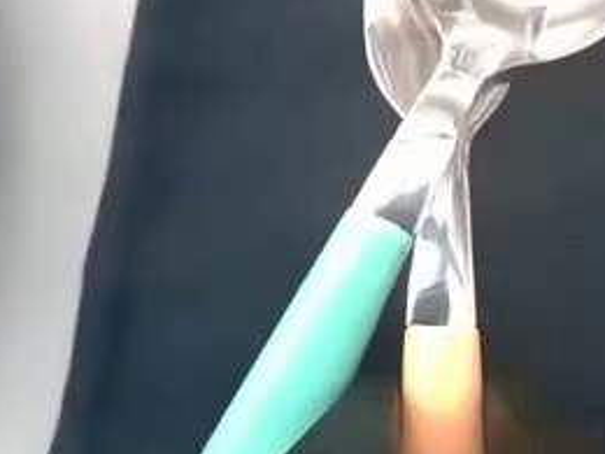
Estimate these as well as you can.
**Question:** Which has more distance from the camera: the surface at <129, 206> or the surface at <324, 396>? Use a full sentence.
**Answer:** Ranking the surface at <324, 396> and the surface at <129, 206> by depth, the farther comes out as the surface at <129, 206>.

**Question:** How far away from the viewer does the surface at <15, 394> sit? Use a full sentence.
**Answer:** The depth of the surface at <15, 394> is 13.9 cm.

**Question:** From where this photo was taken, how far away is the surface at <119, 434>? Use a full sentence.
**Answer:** From the lens, the surface at <119, 434> is about 12.6 cm away.

